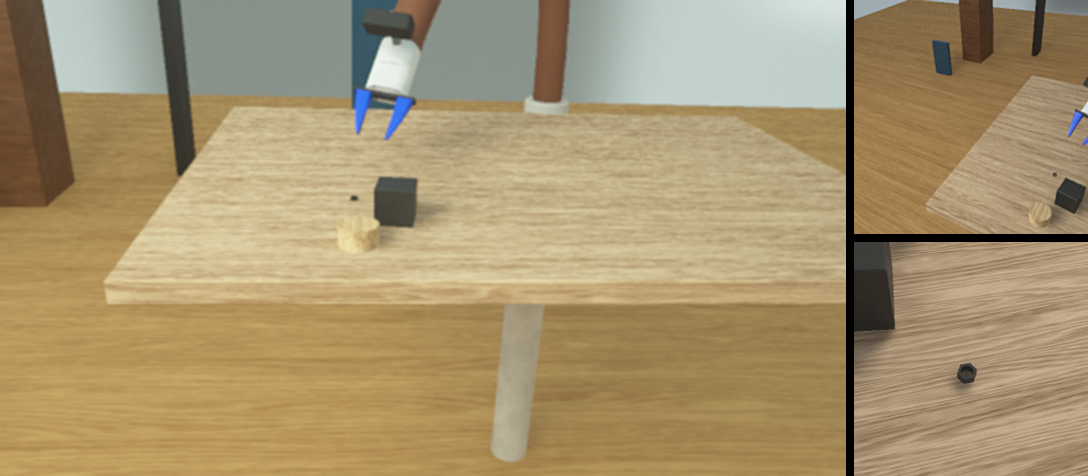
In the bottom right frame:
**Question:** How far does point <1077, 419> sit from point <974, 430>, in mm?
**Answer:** They're about 55 millimetres apart.

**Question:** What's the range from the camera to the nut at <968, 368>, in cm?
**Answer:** It's about 23 centimetres away.

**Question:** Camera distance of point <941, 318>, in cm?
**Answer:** Around 25 centimetres.

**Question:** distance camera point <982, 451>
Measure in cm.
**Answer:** I'd say 21 centimetres.

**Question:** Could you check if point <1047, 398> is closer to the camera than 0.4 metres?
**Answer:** yep

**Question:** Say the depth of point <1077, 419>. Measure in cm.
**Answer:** Maybe 22 centimetres.

